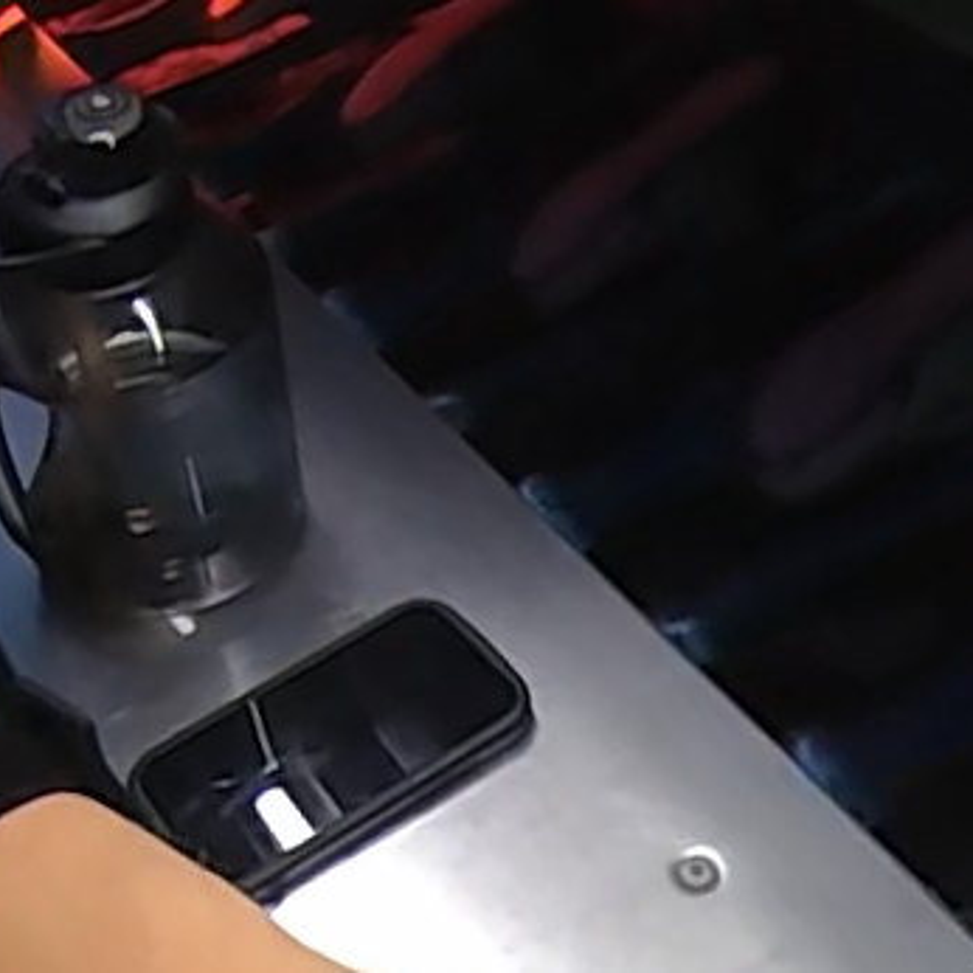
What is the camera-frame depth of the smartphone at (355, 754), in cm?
66.6
